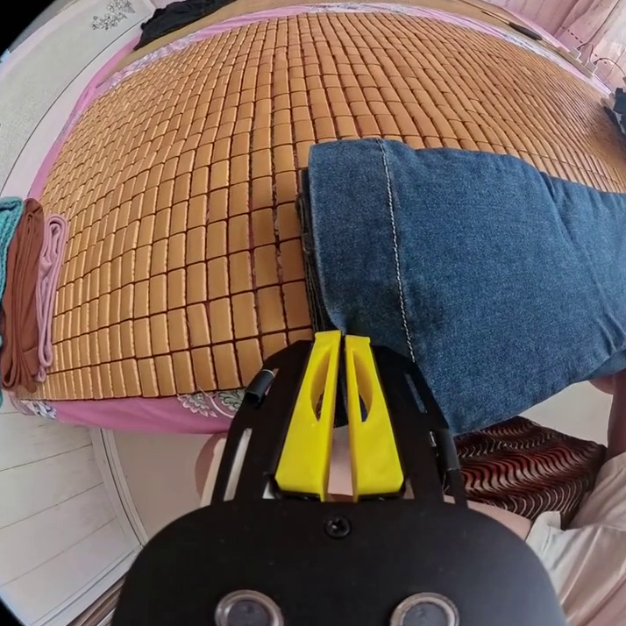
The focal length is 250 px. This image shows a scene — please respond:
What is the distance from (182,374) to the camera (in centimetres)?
28.9

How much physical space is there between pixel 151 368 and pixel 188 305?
0.103 meters

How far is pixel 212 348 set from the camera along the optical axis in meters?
0.286

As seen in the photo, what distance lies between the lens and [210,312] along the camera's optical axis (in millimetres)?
294

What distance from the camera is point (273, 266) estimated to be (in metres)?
0.290

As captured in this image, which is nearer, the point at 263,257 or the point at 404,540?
the point at 404,540

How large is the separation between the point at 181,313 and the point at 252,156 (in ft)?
0.801

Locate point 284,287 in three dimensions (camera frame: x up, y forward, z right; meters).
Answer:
(0.029, 0.283, -0.033)

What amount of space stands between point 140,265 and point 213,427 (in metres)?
0.259

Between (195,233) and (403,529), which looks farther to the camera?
(195,233)

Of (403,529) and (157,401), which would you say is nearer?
(403,529)

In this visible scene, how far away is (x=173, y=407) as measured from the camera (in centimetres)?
29.9

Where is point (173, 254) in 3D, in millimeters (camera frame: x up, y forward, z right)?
(83, 318, -198)

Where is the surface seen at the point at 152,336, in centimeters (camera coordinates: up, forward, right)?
(-2.7, 30.3, -22.0)

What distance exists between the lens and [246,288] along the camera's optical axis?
29.1 centimetres

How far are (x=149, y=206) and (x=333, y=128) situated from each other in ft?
1.030

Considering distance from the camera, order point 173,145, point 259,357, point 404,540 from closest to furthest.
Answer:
point 404,540 < point 259,357 < point 173,145

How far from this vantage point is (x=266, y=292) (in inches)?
11.25

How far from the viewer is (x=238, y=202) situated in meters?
0.316

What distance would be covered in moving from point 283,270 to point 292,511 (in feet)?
0.855

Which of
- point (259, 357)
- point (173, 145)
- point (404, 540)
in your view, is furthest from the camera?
point (173, 145)

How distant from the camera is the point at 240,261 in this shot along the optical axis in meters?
0.299

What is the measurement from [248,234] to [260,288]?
0.075 m
